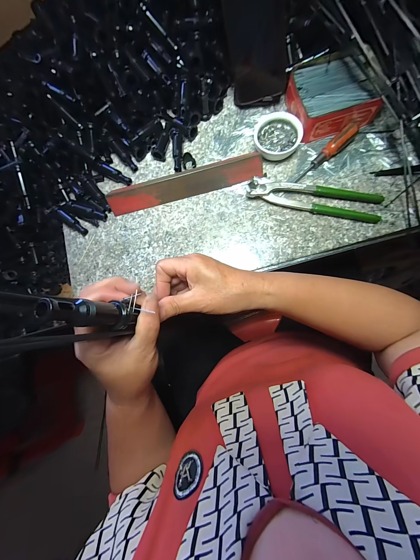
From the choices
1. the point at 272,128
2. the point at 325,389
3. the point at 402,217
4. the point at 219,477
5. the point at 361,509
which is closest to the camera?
the point at 361,509

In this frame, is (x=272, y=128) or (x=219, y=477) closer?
(x=219, y=477)

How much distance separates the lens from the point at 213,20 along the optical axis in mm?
345

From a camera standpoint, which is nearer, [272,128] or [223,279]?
[223,279]

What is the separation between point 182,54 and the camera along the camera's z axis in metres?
0.361

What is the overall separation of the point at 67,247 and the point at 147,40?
0.367 meters

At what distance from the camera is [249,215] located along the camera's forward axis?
35.7 cm

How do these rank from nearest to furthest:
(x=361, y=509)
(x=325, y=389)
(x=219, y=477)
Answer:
(x=361, y=509), (x=219, y=477), (x=325, y=389)

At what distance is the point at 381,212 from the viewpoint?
334 millimetres

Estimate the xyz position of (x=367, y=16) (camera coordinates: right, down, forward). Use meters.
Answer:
(0.222, -0.372, 0.309)

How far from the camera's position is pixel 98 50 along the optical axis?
0.349 m

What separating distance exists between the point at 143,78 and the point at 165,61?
0.047 m

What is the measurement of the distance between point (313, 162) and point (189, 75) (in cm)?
24.6

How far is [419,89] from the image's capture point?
299mm

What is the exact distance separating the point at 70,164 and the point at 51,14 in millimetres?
260

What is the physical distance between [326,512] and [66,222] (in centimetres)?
47.3

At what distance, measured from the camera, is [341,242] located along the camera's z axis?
1.095 feet

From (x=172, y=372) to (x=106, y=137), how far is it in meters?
0.481

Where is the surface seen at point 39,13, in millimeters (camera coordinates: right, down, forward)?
(-302, -472, 388)

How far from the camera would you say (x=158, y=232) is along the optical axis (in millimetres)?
371

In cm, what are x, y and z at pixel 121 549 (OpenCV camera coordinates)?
(-7.7, 23.5, 19.1)

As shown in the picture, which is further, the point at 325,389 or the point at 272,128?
the point at 272,128

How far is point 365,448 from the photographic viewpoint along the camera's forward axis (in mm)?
174
